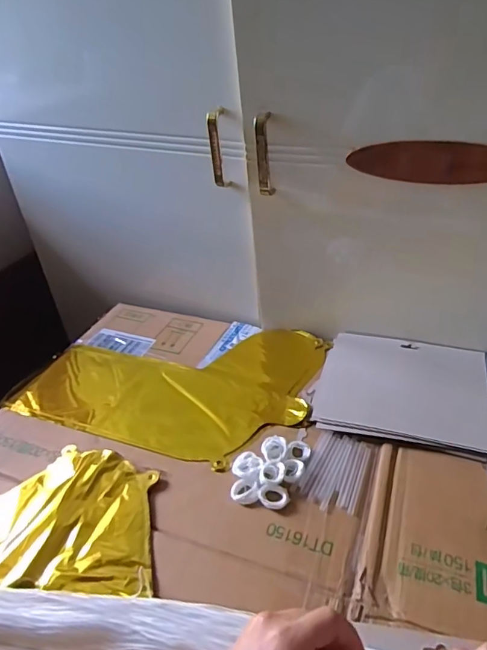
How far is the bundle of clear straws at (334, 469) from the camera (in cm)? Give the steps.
Edge pixels: (343, 435), (326, 509)
Actual span ~ 8.0 cm
Span in the image = sqrt((343 - 326)**2 + (509 - 435)**2) = 76 px
Focal length ~ 460 px
Distance from the camera = focal length * actual span / span in the image = 460 * 8.0 / 76 = 48.4 cm
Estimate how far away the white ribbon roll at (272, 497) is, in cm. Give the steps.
Edge pixels: (258, 497), (289, 497)
Actual span ~ 3.1 cm
Span in the image = 289 - 258 = 31 px
Distance from the camera = focal length * actual span / span in the image = 460 * 3.1 / 31 = 46.0 cm
